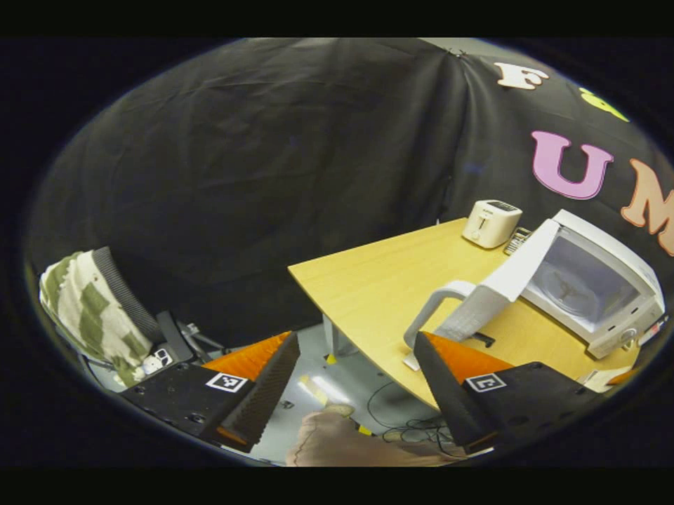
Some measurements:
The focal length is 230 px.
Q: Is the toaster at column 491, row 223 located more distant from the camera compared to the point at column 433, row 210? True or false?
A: False
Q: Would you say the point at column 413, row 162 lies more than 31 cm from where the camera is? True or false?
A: True
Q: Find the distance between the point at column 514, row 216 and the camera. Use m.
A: 0.533 m
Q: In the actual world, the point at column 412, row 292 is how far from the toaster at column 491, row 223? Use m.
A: 0.359 m
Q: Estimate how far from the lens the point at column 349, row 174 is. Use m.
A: 0.612 m
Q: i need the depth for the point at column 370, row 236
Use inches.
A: 30.9 in
